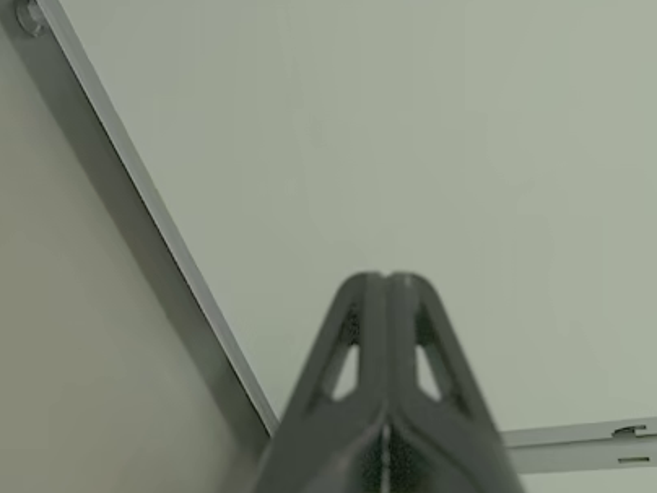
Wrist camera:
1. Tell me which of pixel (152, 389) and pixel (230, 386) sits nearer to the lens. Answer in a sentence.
Pixel (152, 389) is nearer the lens.
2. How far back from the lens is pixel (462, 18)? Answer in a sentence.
It's about 62.7 cm away.
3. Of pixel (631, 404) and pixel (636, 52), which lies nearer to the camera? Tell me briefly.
Closer: pixel (636, 52)
